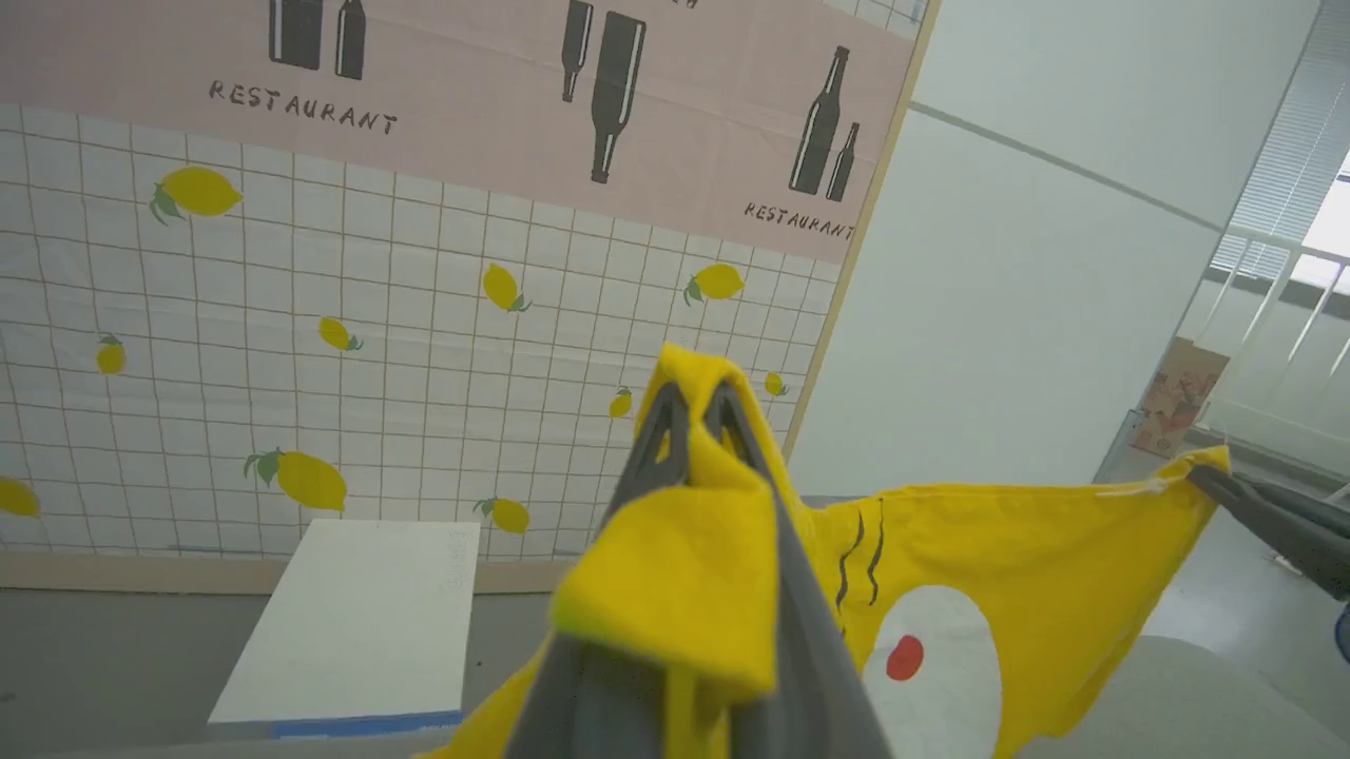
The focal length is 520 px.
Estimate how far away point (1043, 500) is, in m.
0.254
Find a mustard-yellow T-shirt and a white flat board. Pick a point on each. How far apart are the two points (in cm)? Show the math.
Mustard-yellow T-shirt: pixel (1013, 527), depth: about 25.4 cm
White flat board: pixel (360, 622), depth: about 56.5 cm
Gap in the image plane: about 56.3 cm
Depth gap = 56.5 - 25.4 = 31.1 cm
Total distance = sqrt(gap in the image plane^2 + depth gap^2) = sqrt(56.3^2 + 31.1^2) = 64.3 cm
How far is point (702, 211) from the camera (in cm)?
66.5
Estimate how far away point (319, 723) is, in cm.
46.0
